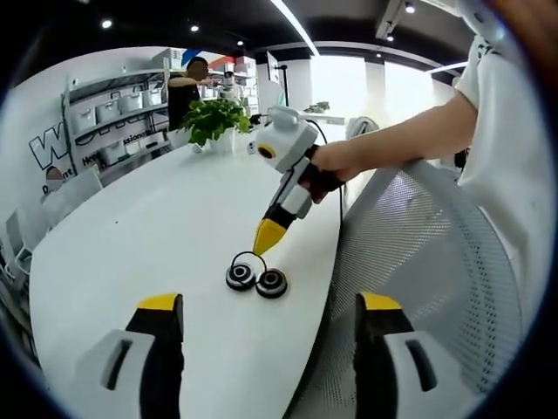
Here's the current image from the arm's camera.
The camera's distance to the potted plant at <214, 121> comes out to 30.2 inches.
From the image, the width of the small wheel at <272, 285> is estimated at 1.6 inches.
